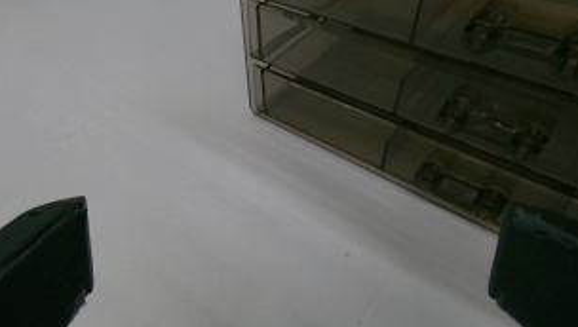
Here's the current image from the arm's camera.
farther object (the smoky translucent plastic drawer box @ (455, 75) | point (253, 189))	point (253, 189)
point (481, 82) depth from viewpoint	6in
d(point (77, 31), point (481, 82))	11in
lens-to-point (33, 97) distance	10in
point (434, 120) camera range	7in
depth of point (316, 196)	8in
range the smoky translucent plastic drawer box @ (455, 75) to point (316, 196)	3in
